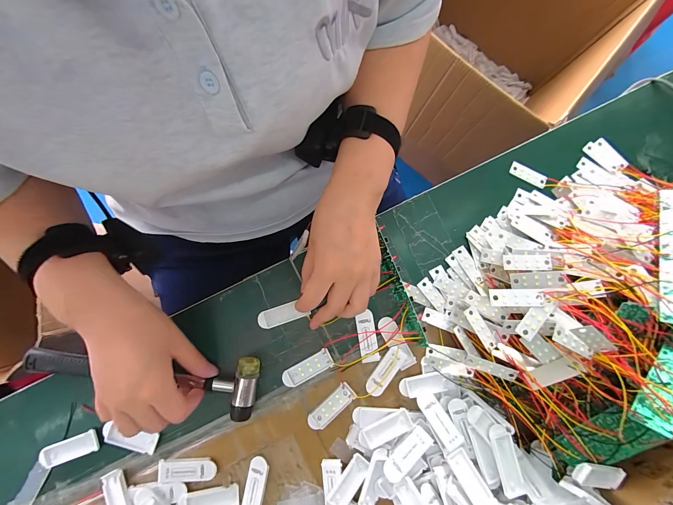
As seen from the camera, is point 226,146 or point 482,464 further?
point 482,464

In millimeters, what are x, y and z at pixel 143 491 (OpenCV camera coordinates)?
(-194, 241, 289)

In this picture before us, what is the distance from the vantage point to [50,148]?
17.9cm

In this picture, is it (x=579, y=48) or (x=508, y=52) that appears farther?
(x=508, y=52)

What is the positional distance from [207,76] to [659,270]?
41.5 cm

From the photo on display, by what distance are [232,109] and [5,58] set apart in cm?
10.7

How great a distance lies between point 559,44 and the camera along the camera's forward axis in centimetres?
99.3

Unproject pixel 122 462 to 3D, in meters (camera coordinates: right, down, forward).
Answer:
(-0.224, 0.219, 0.300)

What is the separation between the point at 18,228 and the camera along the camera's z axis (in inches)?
10.36

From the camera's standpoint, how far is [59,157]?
186 millimetres

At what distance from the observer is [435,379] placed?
0.315m

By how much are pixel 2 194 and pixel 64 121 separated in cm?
14.8

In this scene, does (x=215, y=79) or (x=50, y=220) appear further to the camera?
(x=50, y=220)

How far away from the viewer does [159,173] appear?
0.211 m

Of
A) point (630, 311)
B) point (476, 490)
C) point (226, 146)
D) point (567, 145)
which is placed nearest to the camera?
point (226, 146)

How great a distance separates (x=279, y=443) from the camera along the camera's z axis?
1.019 feet

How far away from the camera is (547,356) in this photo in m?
0.264

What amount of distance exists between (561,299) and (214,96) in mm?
328

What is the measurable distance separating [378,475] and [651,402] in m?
0.247

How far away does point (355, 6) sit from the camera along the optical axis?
0.212 metres

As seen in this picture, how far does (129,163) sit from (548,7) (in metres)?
1.449

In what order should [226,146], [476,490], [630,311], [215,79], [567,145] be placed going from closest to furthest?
[215,79]
[226,146]
[630,311]
[476,490]
[567,145]

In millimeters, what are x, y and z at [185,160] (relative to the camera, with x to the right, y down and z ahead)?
(-110, -67, 210)
